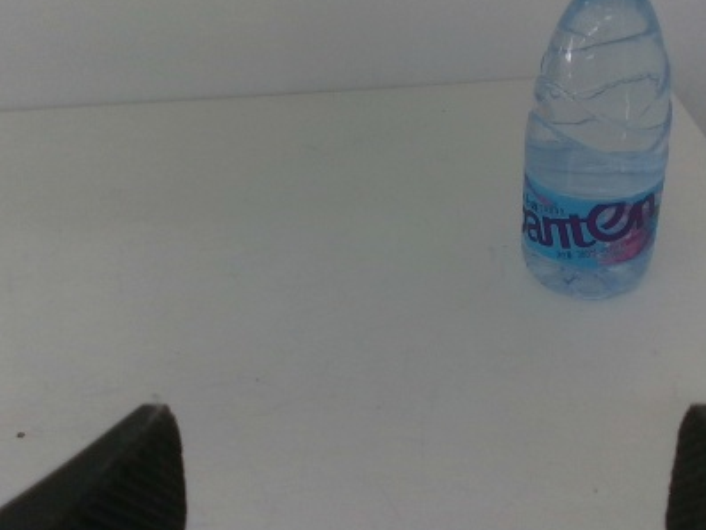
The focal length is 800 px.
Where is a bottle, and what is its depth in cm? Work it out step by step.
Pixel: (600, 120)
Opposite edges: (533, 105), (669, 124)
Span in pixels = √((669 - 533)² + (124 - 105)²) = 137 px
True span ≈ 6.1 cm
Depth = focal length × true span / span in pixels = 800 × 6.1 / 137 = 35.6 cm
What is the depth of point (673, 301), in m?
0.403
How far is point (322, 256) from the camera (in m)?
0.450
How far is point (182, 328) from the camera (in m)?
0.404
